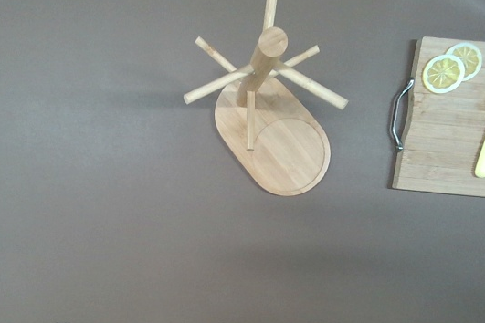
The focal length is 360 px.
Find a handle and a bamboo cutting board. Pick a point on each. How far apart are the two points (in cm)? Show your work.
Handle: pixel (410, 81), depth: about 56.1 cm
Bamboo cutting board: pixel (447, 124), depth: about 56.5 cm
Gap across the image: about 9.1 cm
Depth gap = 56.5 - 56.1 = 0.4 cm
Distance = sqrt(gap across the image^2 + depth gap^2) = sqrt(9.1^2 + 0.4^2) = 9.1 cm
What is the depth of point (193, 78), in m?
0.573
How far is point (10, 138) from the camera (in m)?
0.590
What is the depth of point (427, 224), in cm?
60.3
